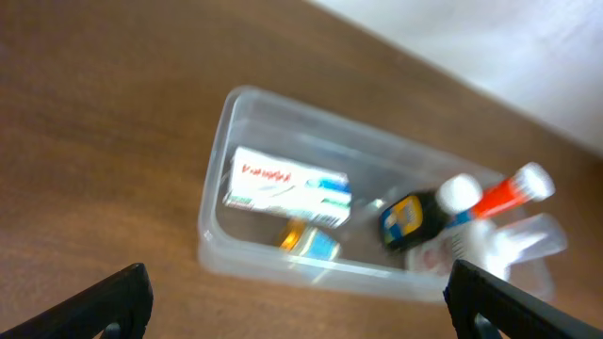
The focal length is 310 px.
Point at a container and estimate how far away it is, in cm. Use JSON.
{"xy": [392, 168], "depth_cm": 32.7}
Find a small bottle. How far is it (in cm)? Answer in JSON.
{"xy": [417, 217], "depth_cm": 30.4}
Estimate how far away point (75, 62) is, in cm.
30.0
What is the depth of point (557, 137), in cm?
73.9
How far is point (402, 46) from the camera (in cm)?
62.1
